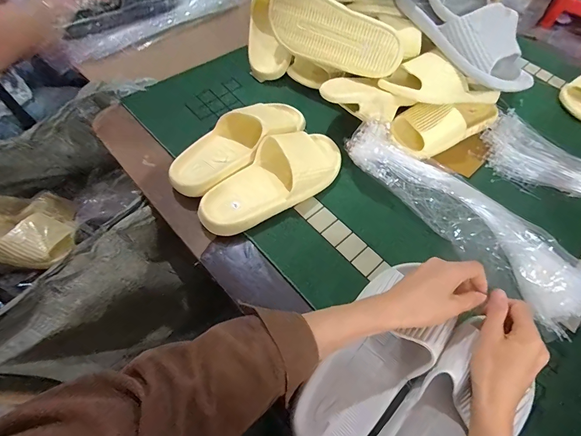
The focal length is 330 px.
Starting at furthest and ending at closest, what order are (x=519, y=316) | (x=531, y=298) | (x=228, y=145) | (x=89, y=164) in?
(x=89, y=164), (x=228, y=145), (x=531, y=298), (x=519, y=316)

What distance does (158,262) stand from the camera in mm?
545

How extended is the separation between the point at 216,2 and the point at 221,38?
0.11 m

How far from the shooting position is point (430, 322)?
32.8cm

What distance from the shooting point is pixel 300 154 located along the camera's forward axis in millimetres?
500

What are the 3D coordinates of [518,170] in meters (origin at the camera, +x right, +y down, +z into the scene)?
(0.413, -0.085, 0.562)

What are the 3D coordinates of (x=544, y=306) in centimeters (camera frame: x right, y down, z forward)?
(33.1, 11.5, 40.2)

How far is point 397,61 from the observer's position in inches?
21.66

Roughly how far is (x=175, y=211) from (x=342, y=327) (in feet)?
1.14

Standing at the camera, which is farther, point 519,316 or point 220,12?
point 220,12

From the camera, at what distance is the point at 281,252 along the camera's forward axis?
1.573 ft

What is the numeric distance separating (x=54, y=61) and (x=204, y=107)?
38.0 cm

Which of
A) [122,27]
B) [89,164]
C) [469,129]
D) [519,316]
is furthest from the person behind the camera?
[89,164]

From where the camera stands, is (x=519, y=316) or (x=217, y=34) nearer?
(x=519, y=316)

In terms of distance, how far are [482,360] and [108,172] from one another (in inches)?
32.12

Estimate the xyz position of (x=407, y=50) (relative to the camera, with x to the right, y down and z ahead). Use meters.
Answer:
(0.212, -0.302, 0.574)

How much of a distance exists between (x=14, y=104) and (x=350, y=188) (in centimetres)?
80.0

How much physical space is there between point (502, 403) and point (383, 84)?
49.0cm

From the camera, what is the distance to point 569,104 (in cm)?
64.1

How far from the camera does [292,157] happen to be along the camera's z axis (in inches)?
19.24

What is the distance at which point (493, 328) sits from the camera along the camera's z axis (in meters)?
0.34

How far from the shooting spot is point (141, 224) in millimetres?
518

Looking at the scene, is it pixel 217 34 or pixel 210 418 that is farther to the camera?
pixel 217 34
